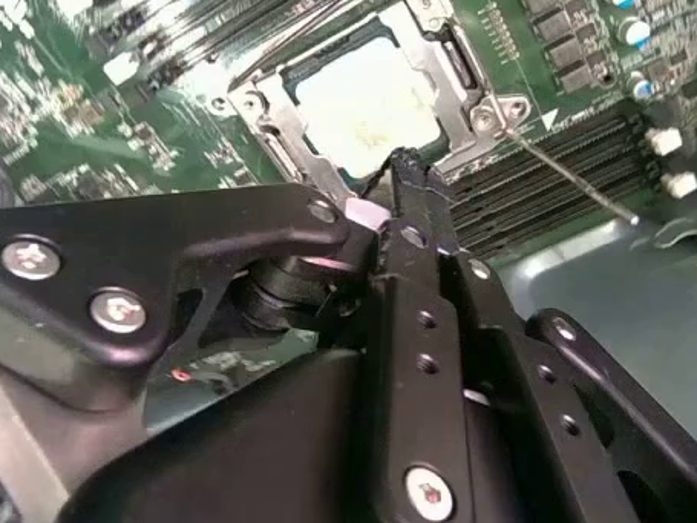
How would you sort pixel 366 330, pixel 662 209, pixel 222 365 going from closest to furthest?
1. pixel 366 330
2. pixel 662 209
3. pixel 222 365

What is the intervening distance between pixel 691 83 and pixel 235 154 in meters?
0.169

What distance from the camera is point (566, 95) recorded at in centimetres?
21.4

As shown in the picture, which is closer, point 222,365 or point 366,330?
point 366,330

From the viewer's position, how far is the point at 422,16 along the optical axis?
196 mm

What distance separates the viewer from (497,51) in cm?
20.6

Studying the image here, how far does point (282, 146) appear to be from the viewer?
0.735 ft

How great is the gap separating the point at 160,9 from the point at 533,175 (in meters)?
0.147

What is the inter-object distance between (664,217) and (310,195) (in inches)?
6.88

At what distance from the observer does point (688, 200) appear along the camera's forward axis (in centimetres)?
22.9

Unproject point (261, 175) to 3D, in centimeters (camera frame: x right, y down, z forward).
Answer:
(-3.4, -3.4, 23.8)

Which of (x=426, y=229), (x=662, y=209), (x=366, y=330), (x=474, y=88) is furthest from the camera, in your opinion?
(x=662, y=209)

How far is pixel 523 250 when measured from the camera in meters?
0.252

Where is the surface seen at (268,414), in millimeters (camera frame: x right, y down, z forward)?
(-9, 18, 72)

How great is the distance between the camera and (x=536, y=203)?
237 mm

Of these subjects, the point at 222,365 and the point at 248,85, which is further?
the point at 222,365

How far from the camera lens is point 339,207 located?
11.8 cm

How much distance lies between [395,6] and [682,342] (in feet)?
0.464

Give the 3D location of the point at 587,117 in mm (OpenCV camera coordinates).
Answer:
(88, -53, 218)

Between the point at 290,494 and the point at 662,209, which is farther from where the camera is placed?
the point at 662,209

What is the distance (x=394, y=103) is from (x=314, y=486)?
16.6cm

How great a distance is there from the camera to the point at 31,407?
2.64 inches
